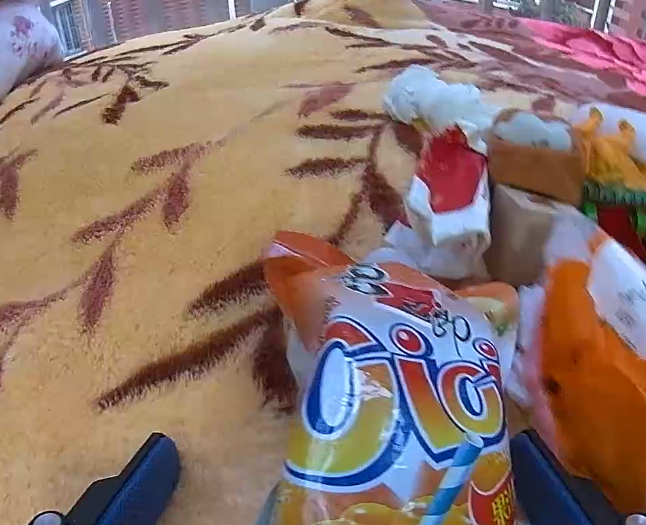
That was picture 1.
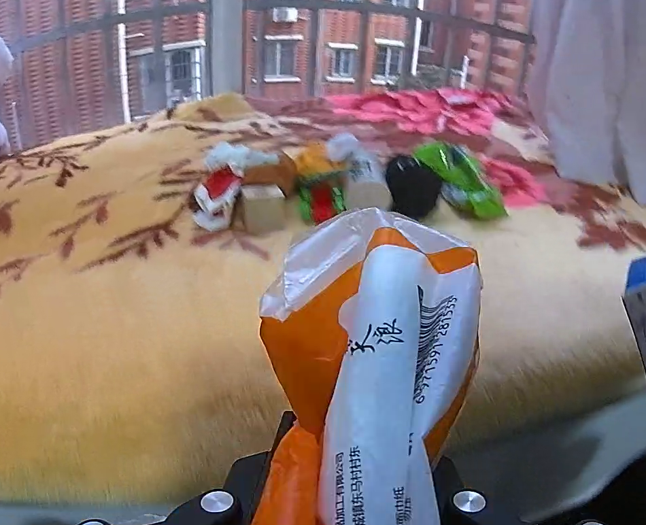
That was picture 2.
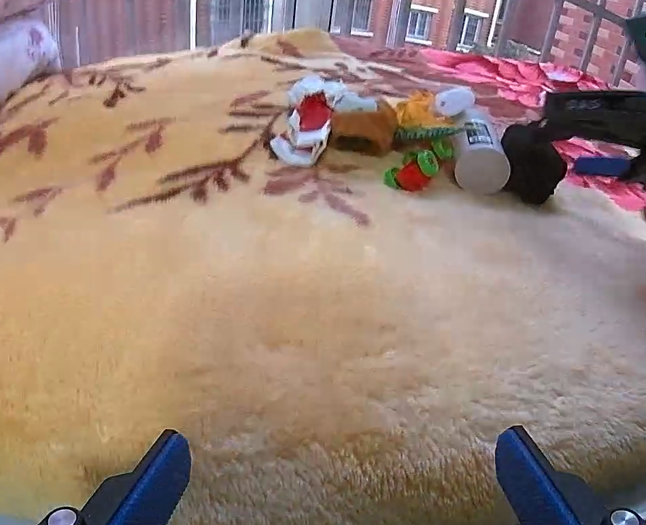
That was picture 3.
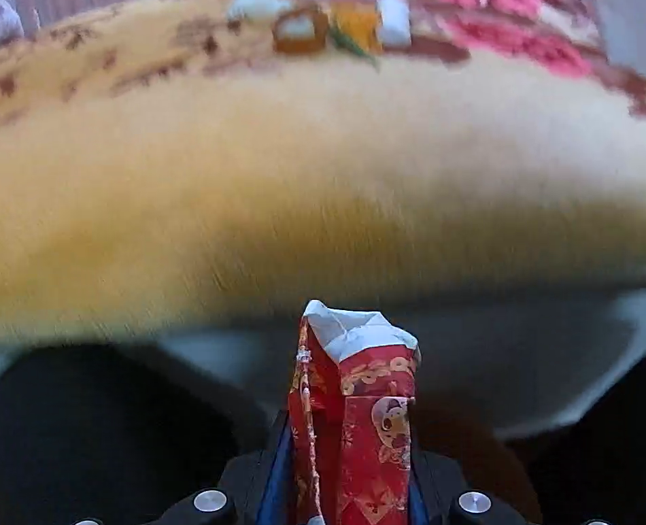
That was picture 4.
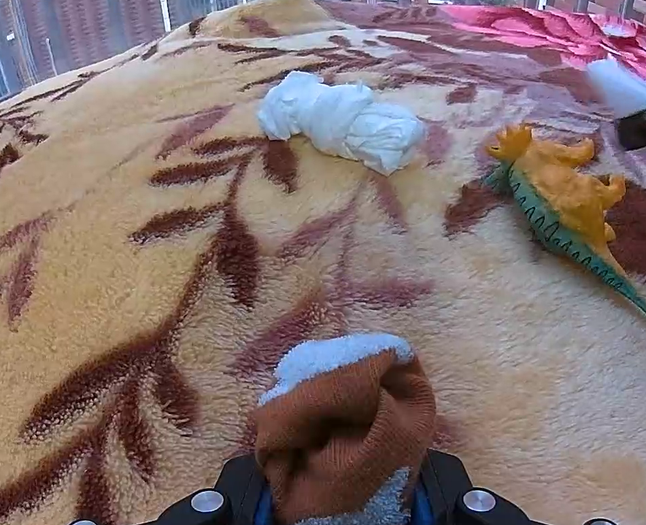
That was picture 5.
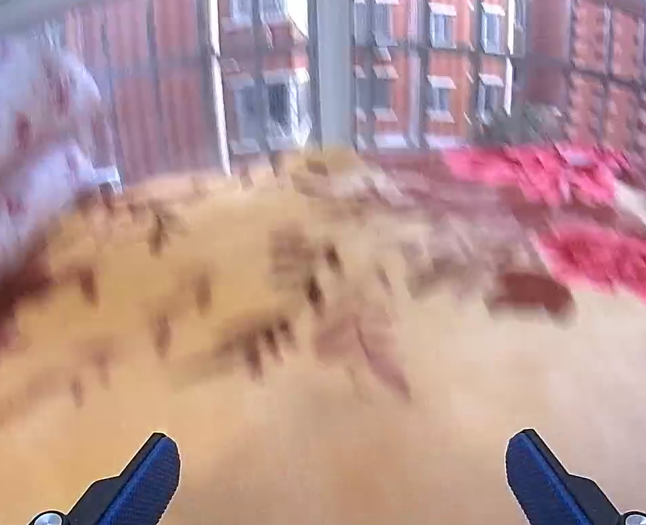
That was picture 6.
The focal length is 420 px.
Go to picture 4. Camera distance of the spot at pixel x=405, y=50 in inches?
Roughly 14.6 inches from the viewpoint.
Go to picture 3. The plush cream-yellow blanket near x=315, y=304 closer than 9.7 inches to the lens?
Yes
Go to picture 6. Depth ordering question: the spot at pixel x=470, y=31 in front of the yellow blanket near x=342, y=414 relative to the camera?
No
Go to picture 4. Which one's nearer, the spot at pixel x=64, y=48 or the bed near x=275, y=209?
It looks like the bed near x=275, y=209 is nearer.
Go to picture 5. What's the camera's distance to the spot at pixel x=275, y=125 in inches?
Close to 8.0 inches.
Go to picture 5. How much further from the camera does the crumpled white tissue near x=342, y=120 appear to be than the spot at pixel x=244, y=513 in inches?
4.4 inches, approximately.
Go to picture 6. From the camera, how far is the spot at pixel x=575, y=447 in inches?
7.2 inches or so.
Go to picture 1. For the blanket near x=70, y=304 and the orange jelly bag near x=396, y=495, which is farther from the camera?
The blanket is further away.
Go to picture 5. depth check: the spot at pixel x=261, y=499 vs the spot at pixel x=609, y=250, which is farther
It would be the spot at pixel x=609, y=250.
